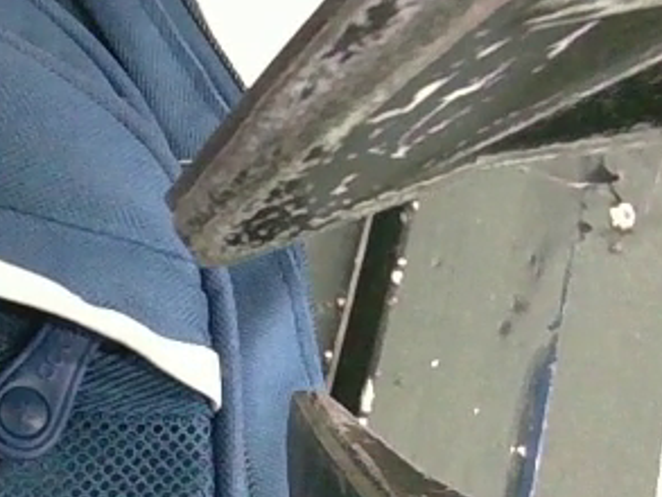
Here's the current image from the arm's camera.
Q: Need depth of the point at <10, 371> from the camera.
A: About 14.4 cm
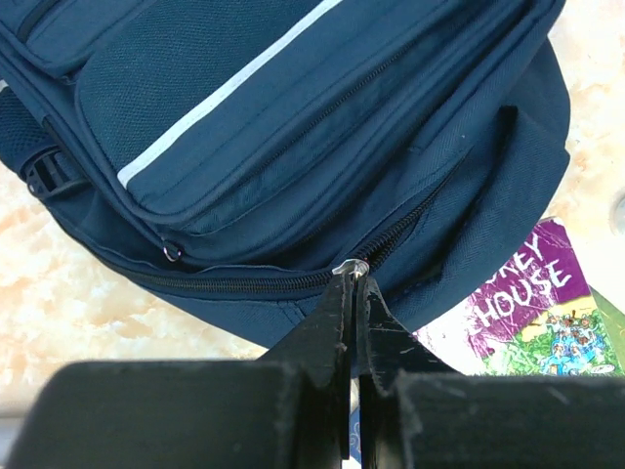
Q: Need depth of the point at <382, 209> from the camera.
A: About 19.5 cm
